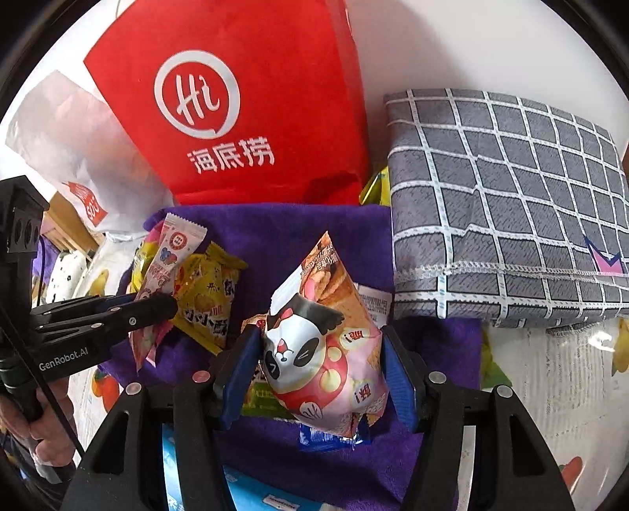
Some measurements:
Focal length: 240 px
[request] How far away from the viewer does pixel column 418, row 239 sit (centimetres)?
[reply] 14.1 cm, roughly.
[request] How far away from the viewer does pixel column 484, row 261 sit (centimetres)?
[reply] 12.4 cm, roughly.
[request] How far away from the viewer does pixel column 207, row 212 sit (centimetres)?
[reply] 23.7 cm, roughly.
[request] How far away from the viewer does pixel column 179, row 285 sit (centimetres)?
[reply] 16.4 cm, roughly.
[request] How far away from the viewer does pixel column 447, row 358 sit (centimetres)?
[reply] 12.0 cm, roughly.
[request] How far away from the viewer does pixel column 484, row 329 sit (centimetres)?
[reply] 14.6 cm, roughly.
